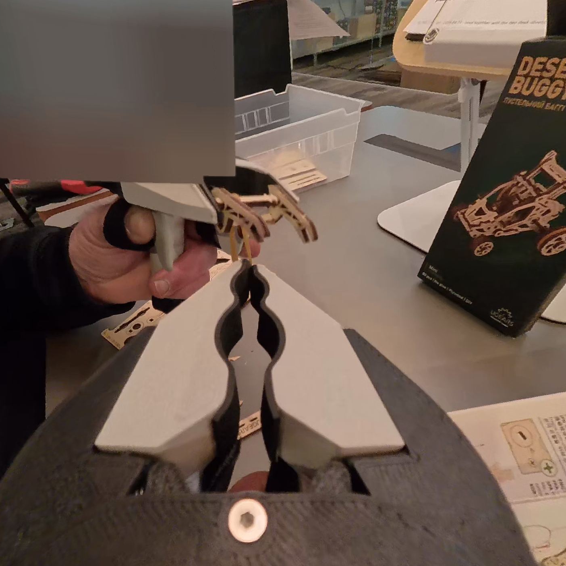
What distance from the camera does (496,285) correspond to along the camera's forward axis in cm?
26.7

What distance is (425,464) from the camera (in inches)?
2.47

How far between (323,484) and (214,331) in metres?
0.048

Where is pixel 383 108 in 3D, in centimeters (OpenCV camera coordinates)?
(22.0, -39.2, 77.8)

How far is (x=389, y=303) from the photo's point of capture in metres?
0.313

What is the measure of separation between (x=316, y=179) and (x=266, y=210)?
3.74 inches

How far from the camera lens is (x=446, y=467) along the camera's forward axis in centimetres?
6.3

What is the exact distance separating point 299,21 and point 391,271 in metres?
0.651

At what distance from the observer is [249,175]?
179 mm

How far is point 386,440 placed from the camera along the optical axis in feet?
0.217

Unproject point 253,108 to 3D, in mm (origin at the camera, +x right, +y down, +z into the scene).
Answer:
(-56, -307, 588)

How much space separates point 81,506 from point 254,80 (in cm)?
74.1

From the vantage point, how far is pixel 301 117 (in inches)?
23.45

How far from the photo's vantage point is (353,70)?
13.499 ft

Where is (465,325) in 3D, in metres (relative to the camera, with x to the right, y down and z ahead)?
(0.150, 0.037, 0.287)

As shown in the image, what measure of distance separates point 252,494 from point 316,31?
0.891 metres

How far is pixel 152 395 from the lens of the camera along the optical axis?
0.230ft
